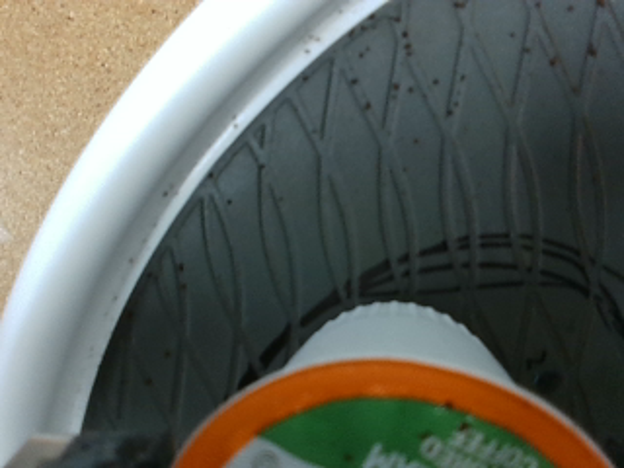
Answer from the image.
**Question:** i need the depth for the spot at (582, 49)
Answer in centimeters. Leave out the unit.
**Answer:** 9.1

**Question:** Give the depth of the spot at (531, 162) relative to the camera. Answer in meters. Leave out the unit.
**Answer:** 0.094

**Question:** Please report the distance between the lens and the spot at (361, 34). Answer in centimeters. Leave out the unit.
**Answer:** 9.2

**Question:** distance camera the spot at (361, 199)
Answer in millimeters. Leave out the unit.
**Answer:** 98

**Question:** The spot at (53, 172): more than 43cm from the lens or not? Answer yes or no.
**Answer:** no

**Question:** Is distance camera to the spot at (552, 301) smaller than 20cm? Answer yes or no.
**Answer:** yes

